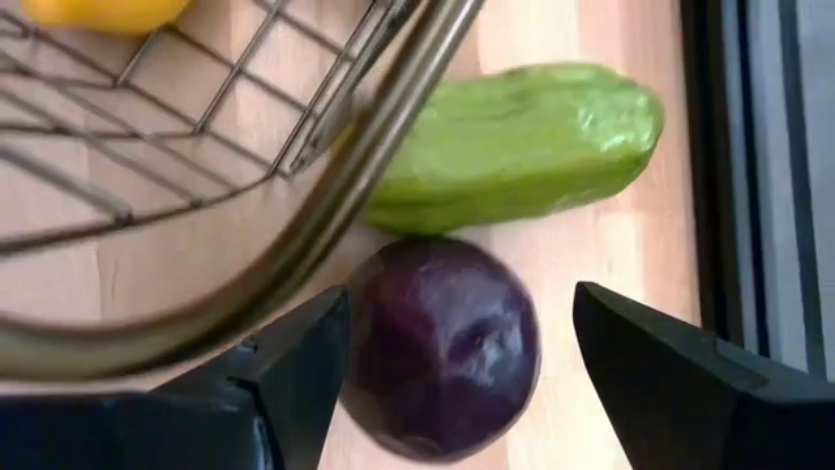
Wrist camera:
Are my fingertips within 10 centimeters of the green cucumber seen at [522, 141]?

Yes

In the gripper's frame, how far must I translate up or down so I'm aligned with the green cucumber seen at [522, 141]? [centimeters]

3.8 centimeters up

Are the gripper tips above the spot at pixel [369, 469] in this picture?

Yes

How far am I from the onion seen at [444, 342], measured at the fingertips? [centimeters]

1.2 centimeters

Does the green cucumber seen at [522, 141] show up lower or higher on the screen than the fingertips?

Higher

